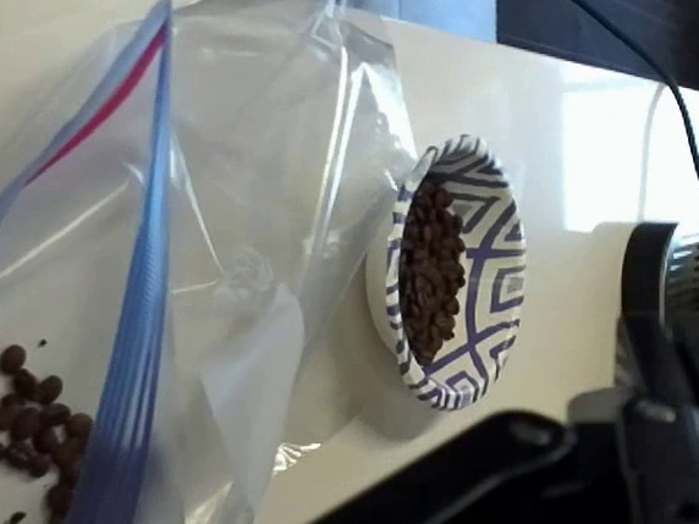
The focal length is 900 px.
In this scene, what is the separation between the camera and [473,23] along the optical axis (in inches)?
86.51

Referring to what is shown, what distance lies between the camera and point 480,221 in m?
0.535

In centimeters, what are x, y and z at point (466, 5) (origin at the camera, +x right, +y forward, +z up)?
(28.3, 215.9, 62.0)

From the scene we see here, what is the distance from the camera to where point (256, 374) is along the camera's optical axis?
28.8cm

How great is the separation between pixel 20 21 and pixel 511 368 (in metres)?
0.398

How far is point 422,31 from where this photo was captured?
513mm

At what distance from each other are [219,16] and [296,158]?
0.062 metres

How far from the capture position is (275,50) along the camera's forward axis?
33.0cm

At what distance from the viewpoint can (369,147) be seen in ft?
1.131

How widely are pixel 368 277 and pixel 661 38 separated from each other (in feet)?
10.709

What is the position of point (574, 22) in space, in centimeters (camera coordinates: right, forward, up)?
(68.8, 268.6, 73.5)

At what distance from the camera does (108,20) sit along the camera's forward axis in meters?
0.342

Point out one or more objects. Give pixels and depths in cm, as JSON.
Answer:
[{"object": "open zip bag", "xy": [232, 156], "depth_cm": 38.5}]

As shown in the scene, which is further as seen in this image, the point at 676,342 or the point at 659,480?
the point at 676,342

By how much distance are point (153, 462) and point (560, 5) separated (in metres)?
2.584

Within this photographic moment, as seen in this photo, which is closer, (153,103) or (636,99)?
(153,103)

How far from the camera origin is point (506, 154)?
0.599 metres
